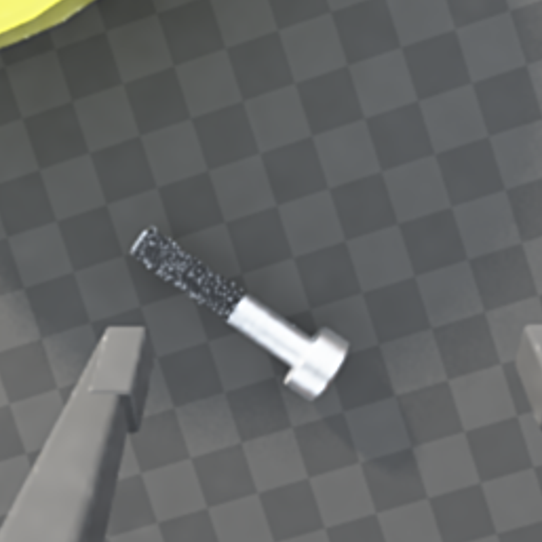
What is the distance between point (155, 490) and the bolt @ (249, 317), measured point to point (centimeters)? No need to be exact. About 7 centimeters
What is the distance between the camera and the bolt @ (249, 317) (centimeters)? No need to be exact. About 23 centimeters
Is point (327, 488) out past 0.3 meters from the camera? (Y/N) N
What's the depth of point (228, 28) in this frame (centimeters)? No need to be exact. About 24 centimeters
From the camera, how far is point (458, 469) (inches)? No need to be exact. About 10 inches
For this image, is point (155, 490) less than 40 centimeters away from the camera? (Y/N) Y
